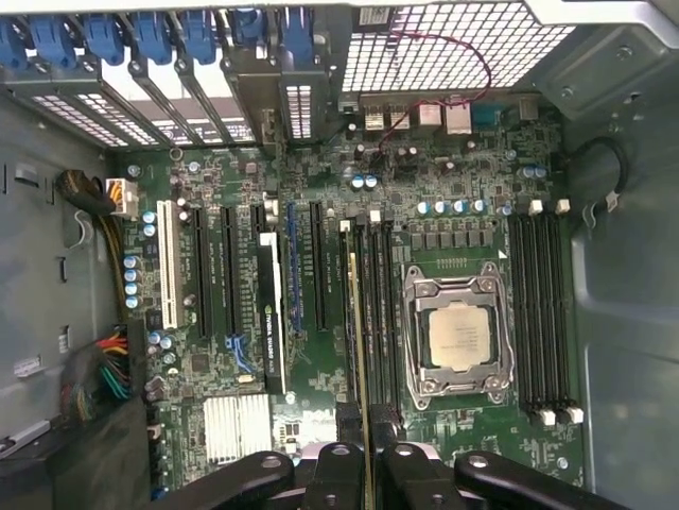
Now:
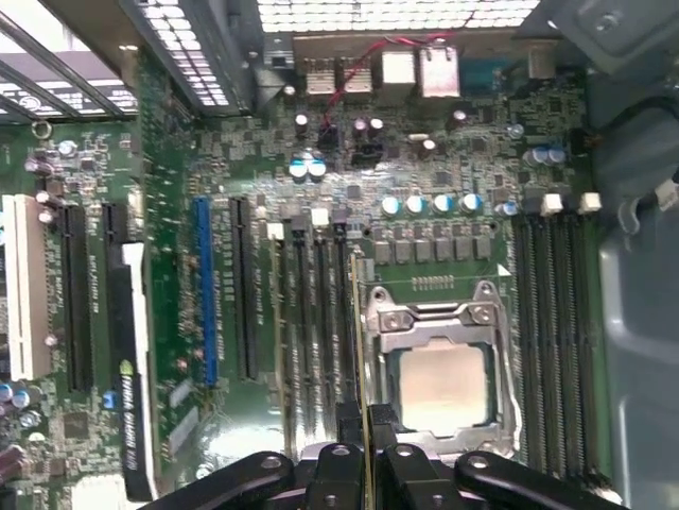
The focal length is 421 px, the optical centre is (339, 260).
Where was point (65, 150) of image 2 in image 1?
[192, 168]
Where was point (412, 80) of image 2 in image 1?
[439, 122]
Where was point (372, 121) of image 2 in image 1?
[410, 149]
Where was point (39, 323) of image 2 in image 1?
[178, 290]
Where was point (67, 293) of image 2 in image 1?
[198, 269]
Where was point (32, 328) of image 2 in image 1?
[175, 293]
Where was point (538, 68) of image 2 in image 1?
[526, 112]
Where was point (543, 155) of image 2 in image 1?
[530, 172]
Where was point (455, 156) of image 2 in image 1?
[467, 173]
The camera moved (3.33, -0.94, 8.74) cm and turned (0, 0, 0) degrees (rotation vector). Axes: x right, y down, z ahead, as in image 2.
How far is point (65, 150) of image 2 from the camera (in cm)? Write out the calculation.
Same point in image 1: (192, 168)
Lens distortion: small
Corrected for the turn = (192, 168) rotated by (0, 0, 0) degrees = (192, 168)
Shift in x = 192 − 65 = 127 px
Pixels from centre = 192 − 339 = -147 px
Depth = (focal length × move right − pixels from centre × move ahead) ÷ shift = (421 × 3.33 − (-147) × 8.74) ÷ 127 = (1401.93 − (-1284.78)) ÷ 127 = 2686.71 ÷ 127 = 21.2 cm
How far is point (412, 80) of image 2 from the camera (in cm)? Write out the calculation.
Same point in image 1: (439, 122)
Lens distortion: small
Corrected for the turn = (439, 122) rotated by (0, 0, 0) degrees = (439, 122)
Shift in y = 122 − 80 = 42 px
Pixels from centre = 122 − 260 = -138 px
Depth = (focal length × move down − pixels from centre × move ahead) ÷ shift = (421 × (-0.94) − (-138) × 8.74) ÷ 42 = (-395.74 − (-1206.12)) ÷ 42 = 810.38 ÷ 42 = 19.3 cm
